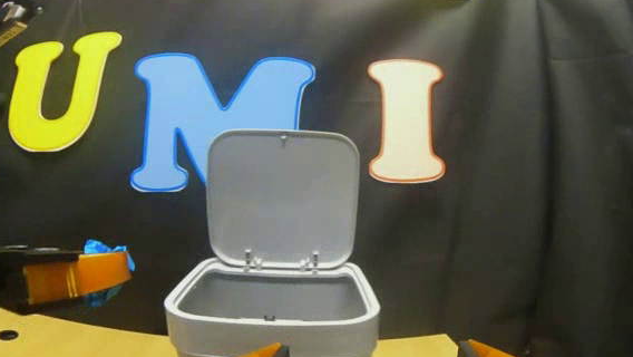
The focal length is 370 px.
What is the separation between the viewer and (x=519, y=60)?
2.417ft

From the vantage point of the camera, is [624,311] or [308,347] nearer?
[308,347]

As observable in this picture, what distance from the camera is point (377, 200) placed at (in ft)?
2.385

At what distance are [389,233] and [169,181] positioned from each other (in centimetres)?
46.8

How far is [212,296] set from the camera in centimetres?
44.1

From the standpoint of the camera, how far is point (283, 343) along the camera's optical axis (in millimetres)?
278

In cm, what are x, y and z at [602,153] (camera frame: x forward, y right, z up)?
(58.9, 61.7, 7.5)

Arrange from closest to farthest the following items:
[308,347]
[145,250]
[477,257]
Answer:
[308,347], [145,250], [477,257]

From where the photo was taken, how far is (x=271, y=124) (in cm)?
68.6

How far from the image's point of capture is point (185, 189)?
2.185ft

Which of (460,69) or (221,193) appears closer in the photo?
(221,193)

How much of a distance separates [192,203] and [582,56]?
3.156 feet

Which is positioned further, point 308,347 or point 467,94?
point 467,94

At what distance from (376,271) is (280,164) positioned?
0.405 meters

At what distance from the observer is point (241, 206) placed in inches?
18.14

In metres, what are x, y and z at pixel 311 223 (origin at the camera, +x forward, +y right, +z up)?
(0.472, -0.007, -0.068)

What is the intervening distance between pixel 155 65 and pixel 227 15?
192mm

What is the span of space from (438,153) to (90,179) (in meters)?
0.749

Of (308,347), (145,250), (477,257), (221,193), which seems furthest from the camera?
(477,257)

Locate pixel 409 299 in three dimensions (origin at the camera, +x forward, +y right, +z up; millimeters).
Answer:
(730, 202, -307)

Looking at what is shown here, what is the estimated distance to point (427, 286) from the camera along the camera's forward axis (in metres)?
0.733

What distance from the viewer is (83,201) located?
63.1cm

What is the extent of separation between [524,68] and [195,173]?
2.644 ft
